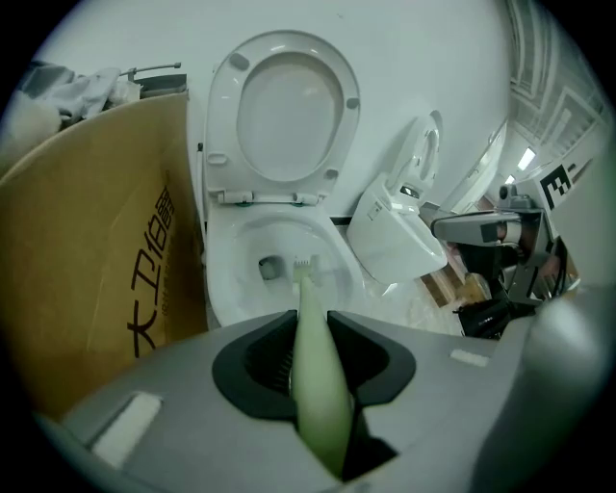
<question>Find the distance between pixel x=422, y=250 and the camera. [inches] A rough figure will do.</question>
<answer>That's 24 in.</answer>
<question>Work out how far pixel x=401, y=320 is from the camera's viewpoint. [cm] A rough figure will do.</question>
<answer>Close to 80 cm.</answer>
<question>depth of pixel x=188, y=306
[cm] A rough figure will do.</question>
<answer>Roughly 31 cm from the viewpoint.</answer>
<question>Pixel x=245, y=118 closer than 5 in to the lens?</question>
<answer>No</answer>
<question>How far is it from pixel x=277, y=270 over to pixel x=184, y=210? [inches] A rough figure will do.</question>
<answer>It's about 15 in.</answer>
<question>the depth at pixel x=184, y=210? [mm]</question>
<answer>The depth is 370 mm.</answer>
